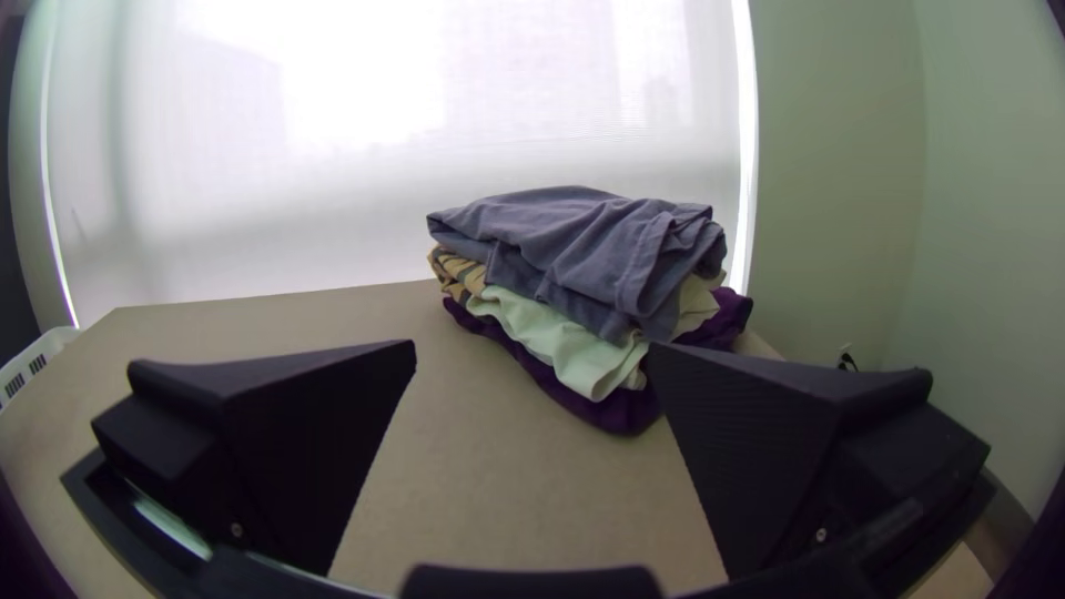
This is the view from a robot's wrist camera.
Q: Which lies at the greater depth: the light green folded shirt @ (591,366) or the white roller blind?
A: The white roller blind.
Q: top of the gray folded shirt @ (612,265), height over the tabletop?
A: ~13.6 cm.
